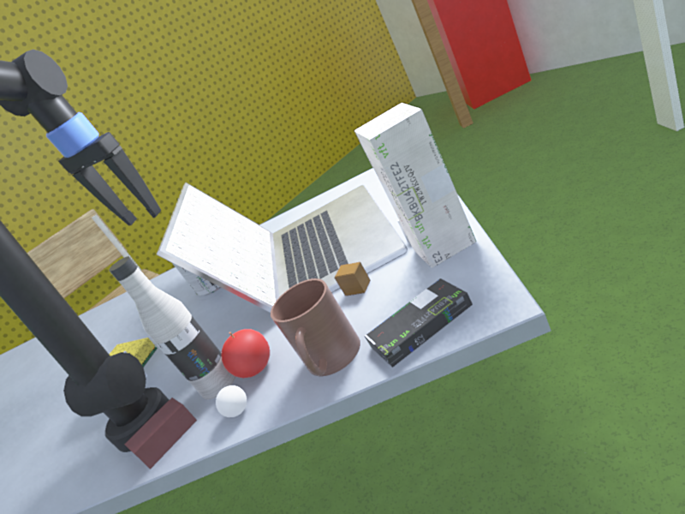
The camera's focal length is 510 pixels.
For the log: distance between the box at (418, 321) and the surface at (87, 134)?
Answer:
Around 60.0 cm.
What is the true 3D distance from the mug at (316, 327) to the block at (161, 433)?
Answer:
Looks like 26.1 cm.
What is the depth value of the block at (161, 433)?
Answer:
Maybe 68.0 cm.
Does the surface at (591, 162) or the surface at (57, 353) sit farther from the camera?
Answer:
the surface at (591, 162)
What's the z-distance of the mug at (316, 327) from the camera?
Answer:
Roughly 62.3 cm from the viewpoint.
